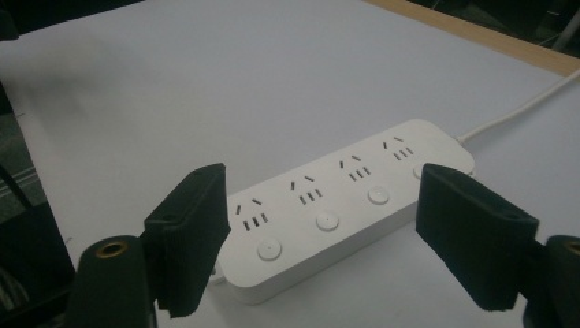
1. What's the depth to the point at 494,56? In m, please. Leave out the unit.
0.378
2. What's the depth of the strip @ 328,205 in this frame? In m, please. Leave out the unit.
0.203
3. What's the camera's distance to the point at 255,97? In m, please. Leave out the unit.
0.335
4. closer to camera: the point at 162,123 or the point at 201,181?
point at 201,181
